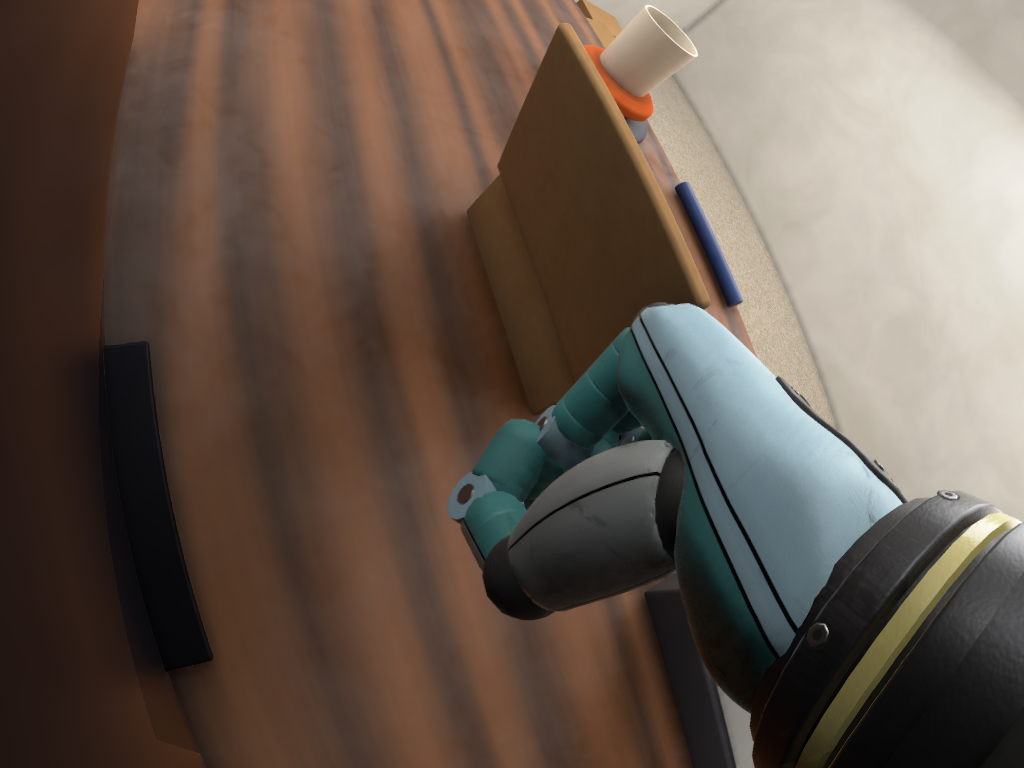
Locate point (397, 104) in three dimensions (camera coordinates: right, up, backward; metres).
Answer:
(-0.074, 0.182, -0.303)

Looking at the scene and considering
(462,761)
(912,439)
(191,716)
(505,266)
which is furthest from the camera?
(912,439)

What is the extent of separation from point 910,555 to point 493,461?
0.380 feet

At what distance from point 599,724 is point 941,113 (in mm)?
2878

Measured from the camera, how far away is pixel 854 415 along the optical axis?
7.606ft

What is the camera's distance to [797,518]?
0.224 ft

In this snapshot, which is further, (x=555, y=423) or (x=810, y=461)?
(x=555, y=423)

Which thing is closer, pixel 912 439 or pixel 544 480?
pixel 544 480

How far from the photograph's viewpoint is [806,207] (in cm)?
237.3

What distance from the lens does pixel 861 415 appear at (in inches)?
90.04

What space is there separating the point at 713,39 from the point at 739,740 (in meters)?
3.448

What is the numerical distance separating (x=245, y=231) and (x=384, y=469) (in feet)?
0.424

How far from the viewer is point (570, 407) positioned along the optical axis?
15.1 centimetres

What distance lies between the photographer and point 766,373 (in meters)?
0.104

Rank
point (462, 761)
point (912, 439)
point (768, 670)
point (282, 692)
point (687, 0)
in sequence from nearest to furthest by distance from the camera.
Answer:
1. point (768, 670)
2. point (282, 692)
3. point (462, 761)
4. point (912, 439)
5. point (687, 0)

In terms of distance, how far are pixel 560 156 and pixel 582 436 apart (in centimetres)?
12.1

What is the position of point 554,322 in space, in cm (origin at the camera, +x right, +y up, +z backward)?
(2.0, 2.9, -24.7)

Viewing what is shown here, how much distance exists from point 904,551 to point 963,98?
2918 millimetres

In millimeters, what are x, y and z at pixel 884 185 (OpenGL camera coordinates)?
(1836, 978, -2012)

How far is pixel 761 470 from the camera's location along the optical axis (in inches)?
3.03

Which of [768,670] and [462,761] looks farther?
[462,761]

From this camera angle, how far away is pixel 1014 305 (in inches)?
62.53

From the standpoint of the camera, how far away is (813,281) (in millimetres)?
2415
